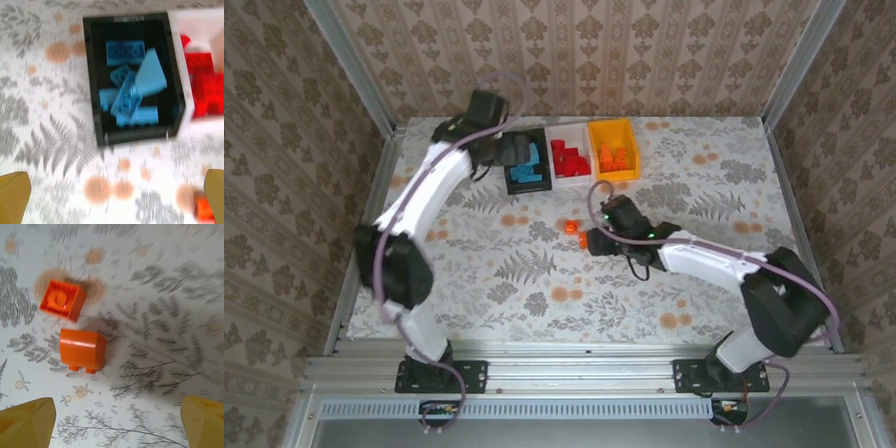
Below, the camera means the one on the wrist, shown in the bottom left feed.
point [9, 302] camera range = 199 mm
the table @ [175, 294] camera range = 167 mm
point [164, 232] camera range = 180 mm
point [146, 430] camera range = 151 mm
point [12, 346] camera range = 189 mm
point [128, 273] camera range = 179 mm
